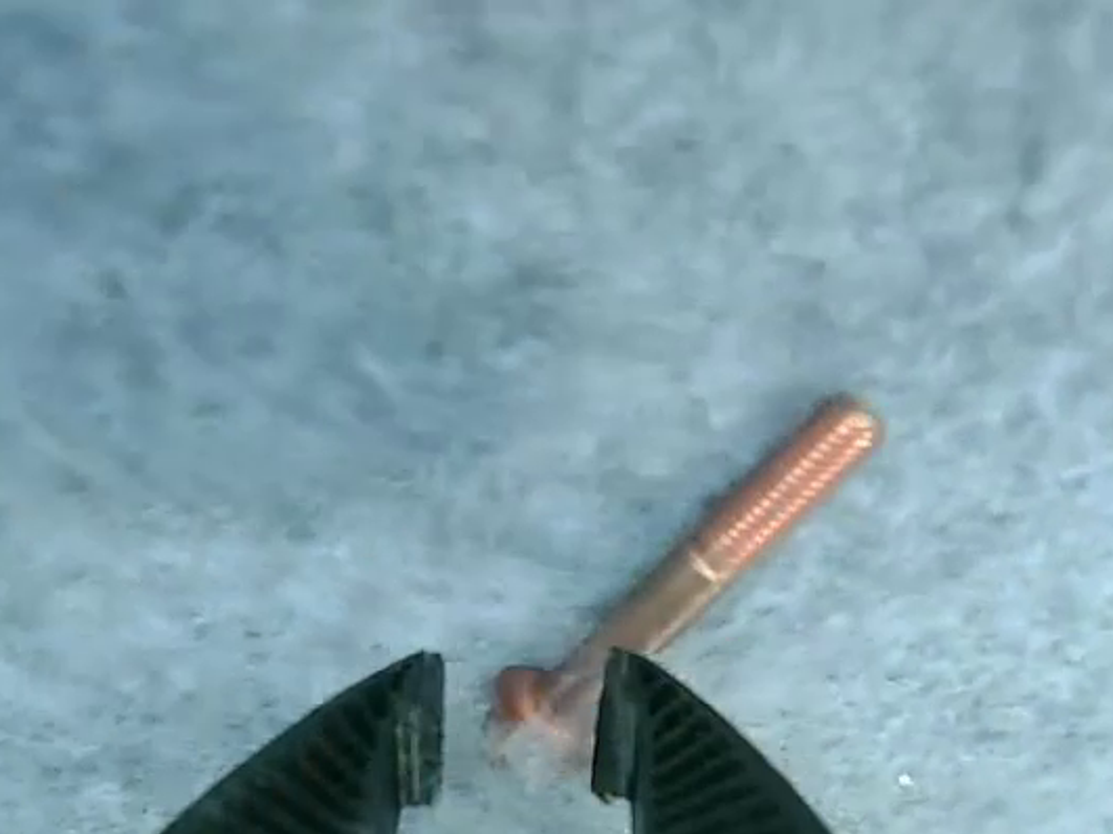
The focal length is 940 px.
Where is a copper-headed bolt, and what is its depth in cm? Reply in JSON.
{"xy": [738, 529], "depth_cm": 13.3}
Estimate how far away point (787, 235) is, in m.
0.11
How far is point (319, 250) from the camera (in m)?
0.11
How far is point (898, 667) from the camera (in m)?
0.15
